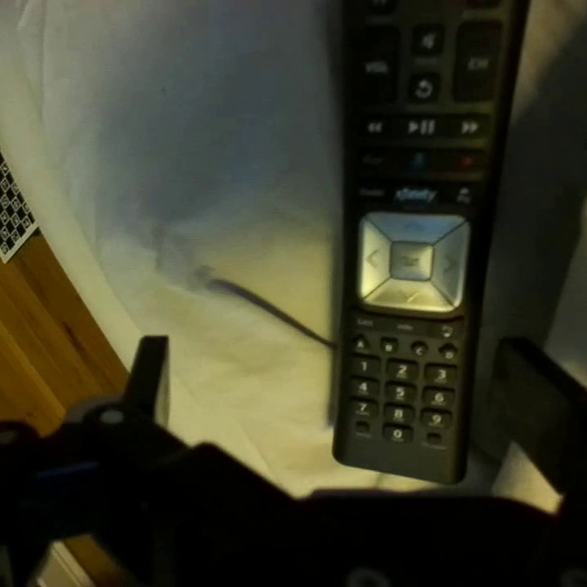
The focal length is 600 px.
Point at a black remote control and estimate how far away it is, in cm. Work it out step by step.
Location: (432, 50)
Opposite edges: (343, 238), (489, 241)
Size in the image = √((489 - 343)² + (241 - 238)²) = 146 px
Physical size ≈ 4.4 cm
Distance = focal length × physical size / size in the image = 600 × 4.4 / 146 = 18.1 cm
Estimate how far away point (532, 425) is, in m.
0.14
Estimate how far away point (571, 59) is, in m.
0.17
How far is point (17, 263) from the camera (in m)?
1.16
